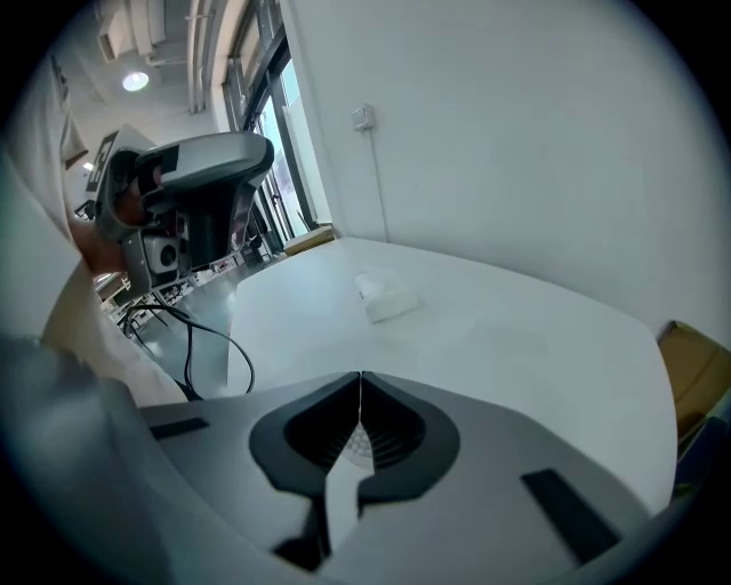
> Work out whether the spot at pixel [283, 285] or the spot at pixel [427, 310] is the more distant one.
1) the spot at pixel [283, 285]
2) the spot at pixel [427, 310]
1)
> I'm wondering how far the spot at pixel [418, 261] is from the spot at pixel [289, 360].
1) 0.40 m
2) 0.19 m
1)
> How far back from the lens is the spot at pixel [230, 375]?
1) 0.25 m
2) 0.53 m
1)
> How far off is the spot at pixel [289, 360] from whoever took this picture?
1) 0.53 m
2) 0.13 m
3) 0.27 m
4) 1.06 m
3)
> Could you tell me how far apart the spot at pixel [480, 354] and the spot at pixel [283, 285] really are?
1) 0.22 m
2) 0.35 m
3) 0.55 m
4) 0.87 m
3)
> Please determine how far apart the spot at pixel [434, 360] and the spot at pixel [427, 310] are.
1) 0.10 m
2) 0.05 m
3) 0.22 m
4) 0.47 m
1)
